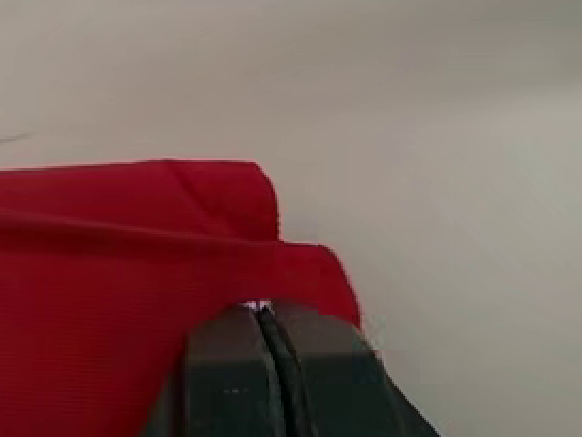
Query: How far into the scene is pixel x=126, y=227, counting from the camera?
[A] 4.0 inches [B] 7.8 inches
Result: A
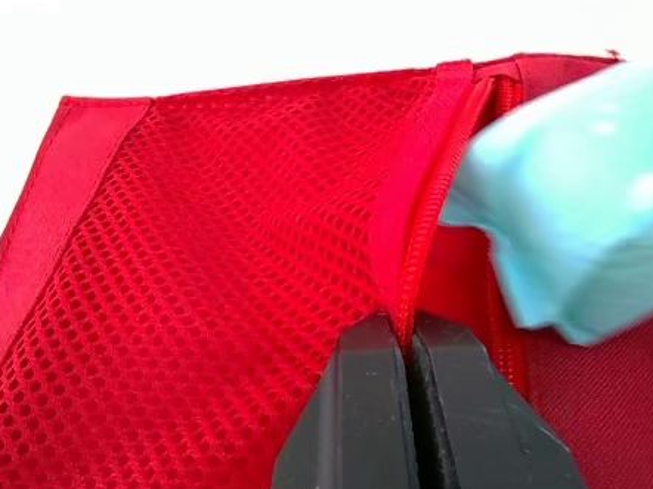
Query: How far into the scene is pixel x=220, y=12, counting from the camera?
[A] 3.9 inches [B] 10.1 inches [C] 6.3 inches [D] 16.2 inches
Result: B
